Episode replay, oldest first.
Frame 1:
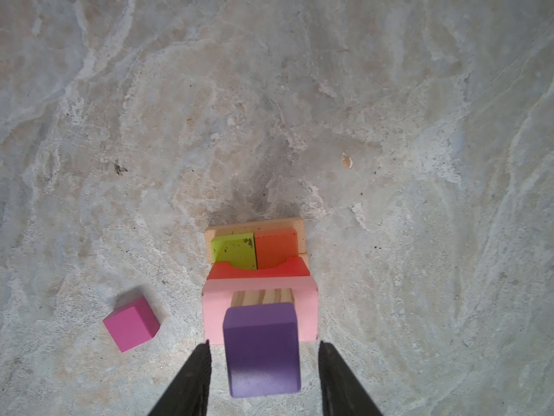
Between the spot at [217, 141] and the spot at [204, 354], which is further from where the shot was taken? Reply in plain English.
The spot at [217, 141], by depth.

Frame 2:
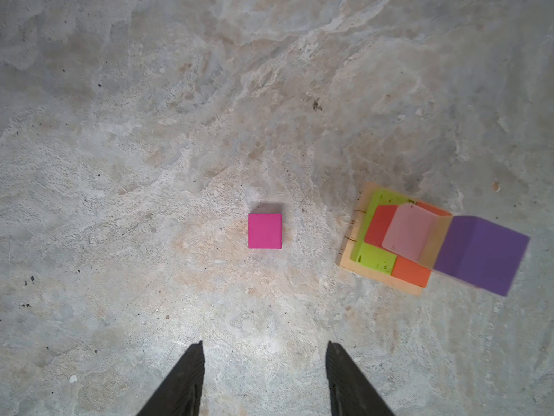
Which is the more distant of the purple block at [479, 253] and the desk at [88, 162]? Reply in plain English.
I'd go with the desk.

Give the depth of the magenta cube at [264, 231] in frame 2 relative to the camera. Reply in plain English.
Around 0.207 meters.

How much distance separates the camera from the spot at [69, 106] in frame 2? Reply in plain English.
Looks like 0.221 meters.

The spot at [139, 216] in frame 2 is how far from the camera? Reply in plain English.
0.221 meters or so.

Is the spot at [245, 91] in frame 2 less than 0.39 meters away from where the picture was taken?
Yep

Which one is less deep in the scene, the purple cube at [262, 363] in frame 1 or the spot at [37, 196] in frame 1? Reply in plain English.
The nearer one is the purple cube at [262, 363] in frame 1.

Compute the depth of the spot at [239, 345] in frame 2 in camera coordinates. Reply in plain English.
About 0.220 meters from the camera.

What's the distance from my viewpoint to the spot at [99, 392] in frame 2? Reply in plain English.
Depth: 0.217 meters.

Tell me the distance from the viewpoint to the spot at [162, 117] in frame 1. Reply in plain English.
It's roughly 0.174 meters from the lens.

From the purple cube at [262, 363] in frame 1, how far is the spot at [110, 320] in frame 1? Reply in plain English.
approx 0.153 meters

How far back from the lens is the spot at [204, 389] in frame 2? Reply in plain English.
It's 0.218 meters away.

